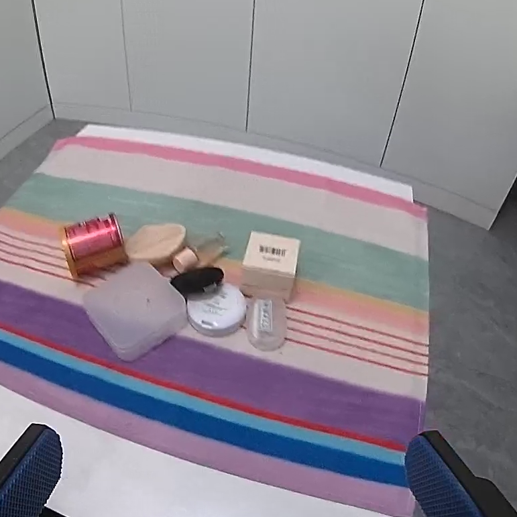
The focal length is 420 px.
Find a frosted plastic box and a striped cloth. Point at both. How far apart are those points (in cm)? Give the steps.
Frosted plastic box: pixel (133, 309), depth ≈ 37.6 cm
Striped cloth: pixel (162, 373), depth ≈ 36.7 cm
Offset across the image ≈ 6.4 cm
Depth offset = 37.6 − 36.7 = 0.9 cm
Distance = √(offset across the image² + depth offset²) = √(6.4² + 0.9²) = 6.5 cm
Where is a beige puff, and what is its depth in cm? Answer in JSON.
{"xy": [157, 242], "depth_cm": 43.3}
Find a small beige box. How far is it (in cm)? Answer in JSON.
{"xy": [271, 262], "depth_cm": 39.1}
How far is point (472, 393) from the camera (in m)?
0.86
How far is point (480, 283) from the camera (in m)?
1.07
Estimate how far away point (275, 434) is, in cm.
33.6
